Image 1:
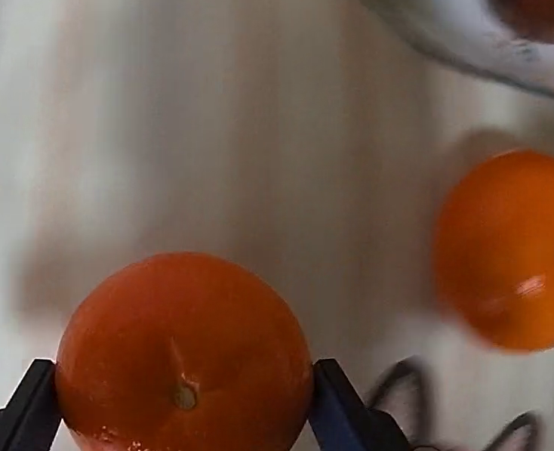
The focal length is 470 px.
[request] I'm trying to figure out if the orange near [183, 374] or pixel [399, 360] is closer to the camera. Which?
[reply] orange near [183, 374]
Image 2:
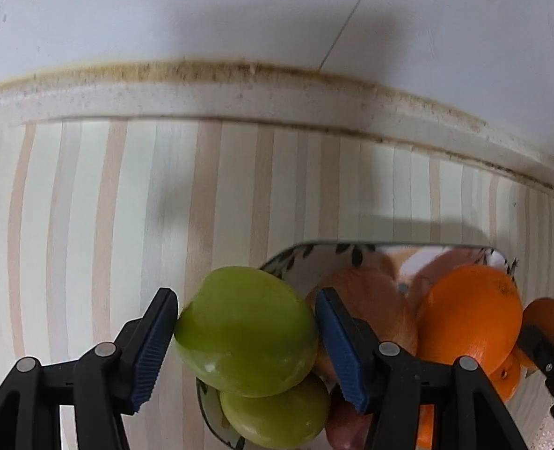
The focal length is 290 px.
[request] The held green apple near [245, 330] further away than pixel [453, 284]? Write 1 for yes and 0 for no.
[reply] 0
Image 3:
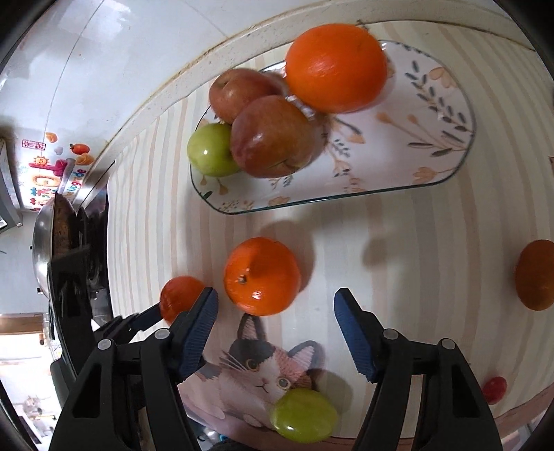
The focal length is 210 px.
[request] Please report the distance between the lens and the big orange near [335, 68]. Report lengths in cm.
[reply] 10.2
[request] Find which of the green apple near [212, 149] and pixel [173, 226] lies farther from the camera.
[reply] pixel [173, 226]
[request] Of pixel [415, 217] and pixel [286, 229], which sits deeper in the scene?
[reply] pixel [286, 229]
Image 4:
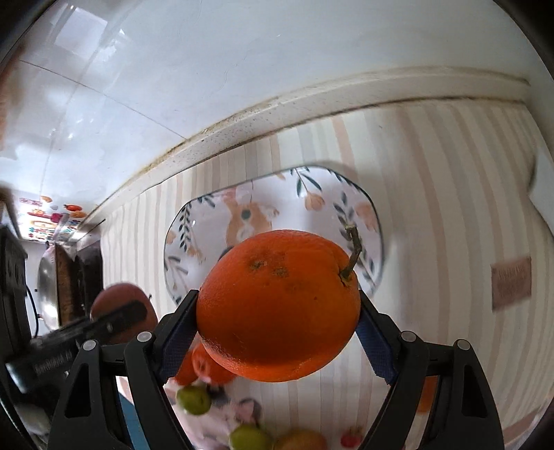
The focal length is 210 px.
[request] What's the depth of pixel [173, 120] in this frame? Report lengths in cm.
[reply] 22.5
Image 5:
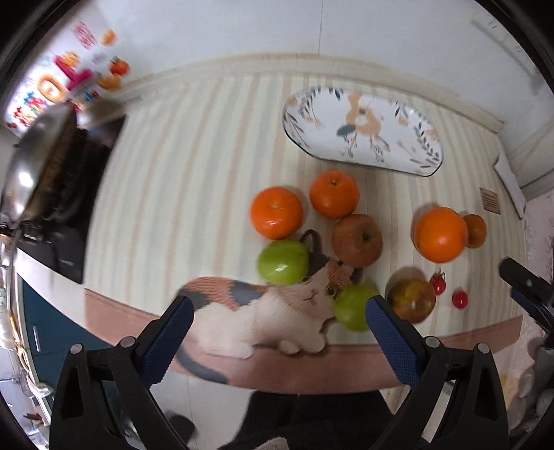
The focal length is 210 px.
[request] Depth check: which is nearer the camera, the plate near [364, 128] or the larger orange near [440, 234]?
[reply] larger orange
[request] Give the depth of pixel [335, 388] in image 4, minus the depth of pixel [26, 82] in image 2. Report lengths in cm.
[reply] 7.2
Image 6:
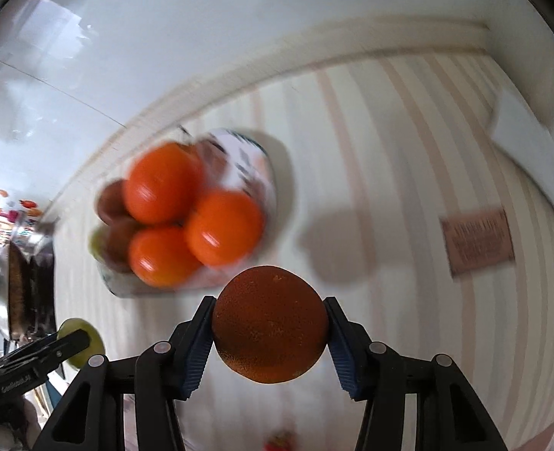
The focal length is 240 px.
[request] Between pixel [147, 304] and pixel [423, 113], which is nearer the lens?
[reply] pixel [423, 113]
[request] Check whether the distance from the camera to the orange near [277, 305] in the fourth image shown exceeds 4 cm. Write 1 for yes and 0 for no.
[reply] 1
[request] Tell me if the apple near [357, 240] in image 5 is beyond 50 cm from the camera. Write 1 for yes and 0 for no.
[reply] 0
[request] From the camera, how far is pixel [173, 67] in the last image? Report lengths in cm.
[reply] 21.7
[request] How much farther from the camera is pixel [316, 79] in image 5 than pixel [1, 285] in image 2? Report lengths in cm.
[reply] 20.0
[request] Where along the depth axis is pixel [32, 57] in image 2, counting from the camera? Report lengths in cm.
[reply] 9.7
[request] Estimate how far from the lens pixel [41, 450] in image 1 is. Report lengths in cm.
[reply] 8.2
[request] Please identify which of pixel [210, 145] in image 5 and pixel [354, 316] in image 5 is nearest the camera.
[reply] pixel [354, 316] in image 5
